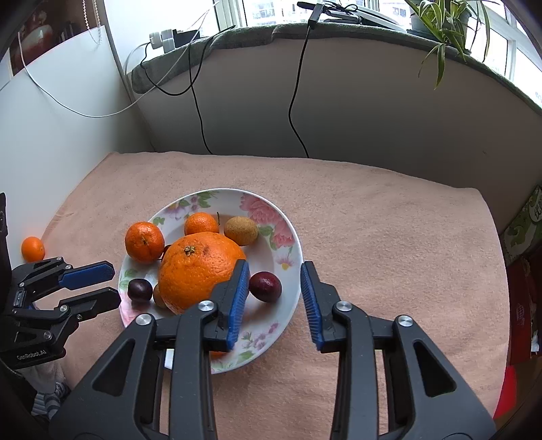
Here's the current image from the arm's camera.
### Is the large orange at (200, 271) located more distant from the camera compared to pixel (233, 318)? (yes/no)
Yes

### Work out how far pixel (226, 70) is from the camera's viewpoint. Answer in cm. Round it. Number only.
33

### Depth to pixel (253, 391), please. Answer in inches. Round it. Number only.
4

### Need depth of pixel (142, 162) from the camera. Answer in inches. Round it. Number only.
14

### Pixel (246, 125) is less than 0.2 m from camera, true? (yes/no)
No

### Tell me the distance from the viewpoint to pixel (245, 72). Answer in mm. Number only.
325

